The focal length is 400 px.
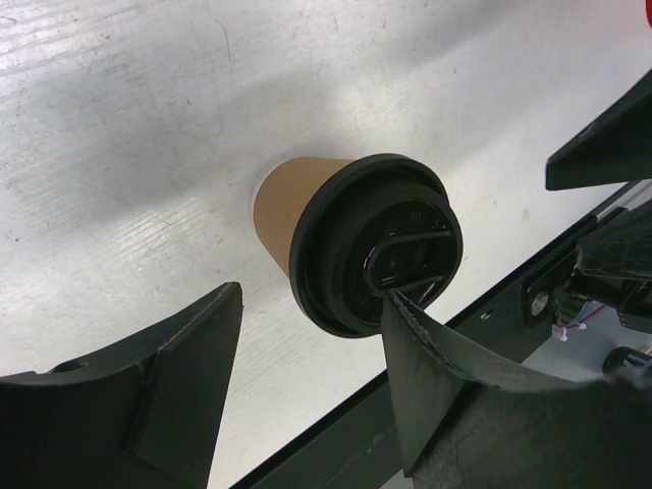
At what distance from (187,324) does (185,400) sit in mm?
19

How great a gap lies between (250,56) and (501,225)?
0.28m

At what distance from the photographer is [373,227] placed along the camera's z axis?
16.3 centimetres

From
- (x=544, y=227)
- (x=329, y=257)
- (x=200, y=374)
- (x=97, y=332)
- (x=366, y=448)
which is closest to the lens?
(x=200, y=374)

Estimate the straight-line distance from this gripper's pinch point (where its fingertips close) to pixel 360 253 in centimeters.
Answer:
2.9

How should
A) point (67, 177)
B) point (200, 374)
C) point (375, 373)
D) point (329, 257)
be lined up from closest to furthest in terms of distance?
point (200, 374) < point (329, 257) < point (67, 177) < point (375, 373)

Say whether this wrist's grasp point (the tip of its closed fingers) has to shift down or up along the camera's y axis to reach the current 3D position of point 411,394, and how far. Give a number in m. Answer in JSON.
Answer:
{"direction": "down", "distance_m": 0.019}

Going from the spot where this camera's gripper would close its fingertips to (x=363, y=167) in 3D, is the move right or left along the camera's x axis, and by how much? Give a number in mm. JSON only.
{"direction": "right", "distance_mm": 21}

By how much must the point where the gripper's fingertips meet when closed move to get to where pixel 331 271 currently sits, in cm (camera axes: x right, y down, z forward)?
(0.8, -0.8, 1.3)

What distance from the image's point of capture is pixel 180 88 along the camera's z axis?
0.672ft

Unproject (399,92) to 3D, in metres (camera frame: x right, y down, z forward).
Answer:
(0.052, -0.108, 0.275)

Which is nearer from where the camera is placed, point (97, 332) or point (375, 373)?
point (97, 332)

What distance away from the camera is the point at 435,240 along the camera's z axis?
0.18 meters

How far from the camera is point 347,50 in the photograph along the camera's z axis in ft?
0.80

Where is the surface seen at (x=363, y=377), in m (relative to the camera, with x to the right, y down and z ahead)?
(0.035, 0.114, 0.356)

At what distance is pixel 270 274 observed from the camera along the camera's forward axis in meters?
0.27

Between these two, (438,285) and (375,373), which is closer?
(438,285)

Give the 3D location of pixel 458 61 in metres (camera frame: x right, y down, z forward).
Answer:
(0.099, -0.138, 0.292)

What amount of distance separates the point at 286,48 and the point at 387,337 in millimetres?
174

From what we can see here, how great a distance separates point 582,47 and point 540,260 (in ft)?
0.70

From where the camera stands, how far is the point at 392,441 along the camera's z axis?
0.41 meters

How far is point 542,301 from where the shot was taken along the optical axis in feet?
1.53

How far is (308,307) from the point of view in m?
0.17

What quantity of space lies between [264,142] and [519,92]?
234 mm

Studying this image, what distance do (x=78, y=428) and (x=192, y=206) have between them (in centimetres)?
18.5

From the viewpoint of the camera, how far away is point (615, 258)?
134 millimetres
